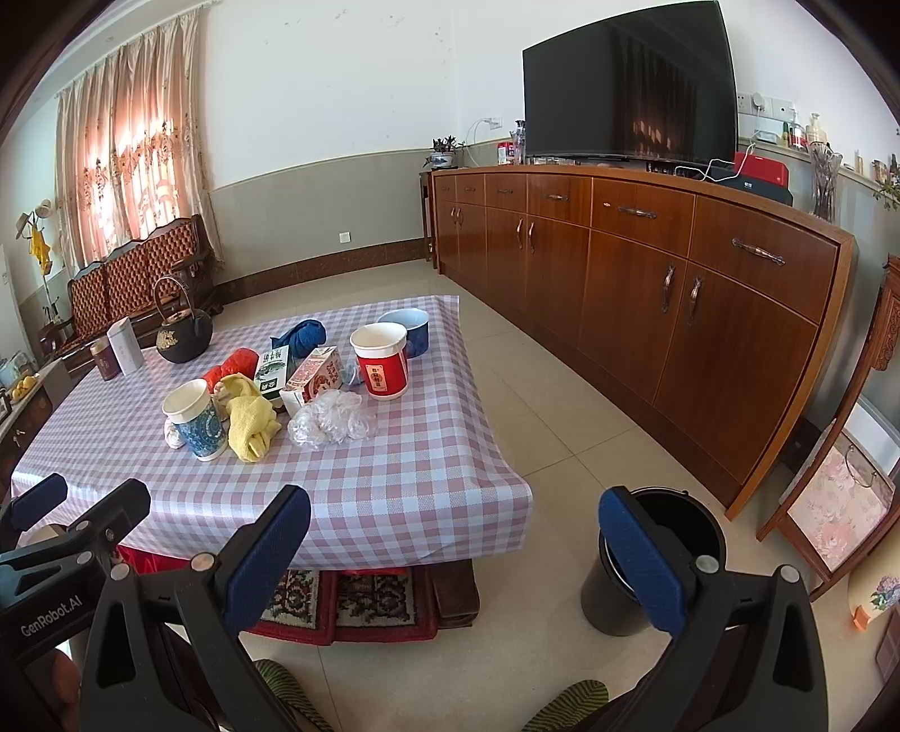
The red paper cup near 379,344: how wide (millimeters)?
A gripper closing on the red paper cup near 379,344 needs an opening of about 56 mm.

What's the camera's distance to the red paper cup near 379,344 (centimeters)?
The red paper cup near 379,344 is at a depth of 41.8 cm.

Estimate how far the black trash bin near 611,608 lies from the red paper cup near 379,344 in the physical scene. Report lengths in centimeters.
A straight line from the red paper cup near 379,344 to the black trash bin near 611,608 would be 56.5 cm long.

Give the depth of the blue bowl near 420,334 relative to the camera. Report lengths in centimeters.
The blue bowl near 420,334 is at a depth of 49.9 cm.

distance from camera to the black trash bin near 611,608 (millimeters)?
In this image, the depth of the black trash bin near 611,608 is roughly 459 mm.

